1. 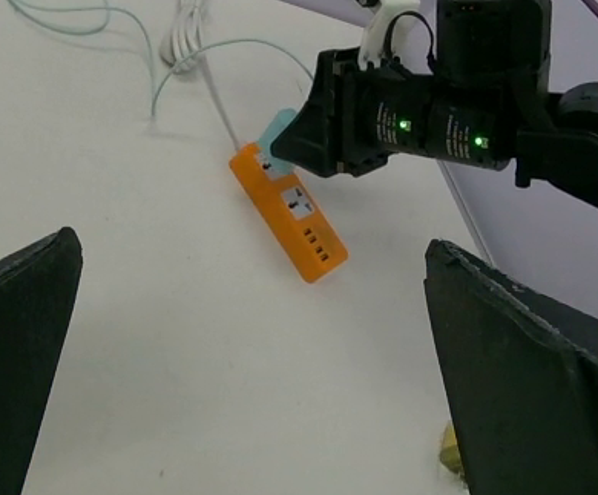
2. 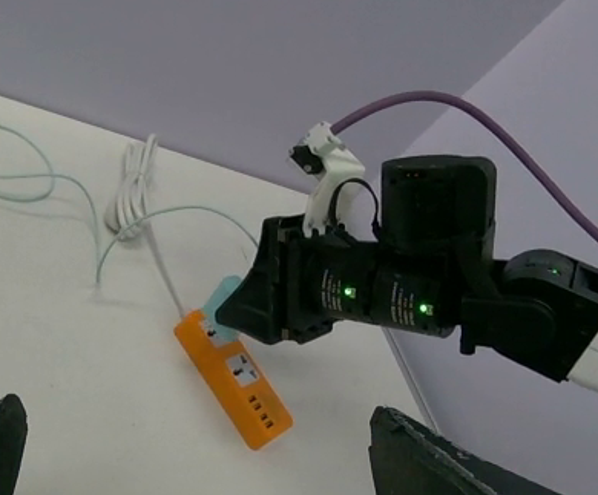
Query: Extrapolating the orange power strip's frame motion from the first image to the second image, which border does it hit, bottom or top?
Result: bottom
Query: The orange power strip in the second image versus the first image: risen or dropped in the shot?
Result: dropped
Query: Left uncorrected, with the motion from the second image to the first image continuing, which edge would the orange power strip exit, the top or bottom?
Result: top
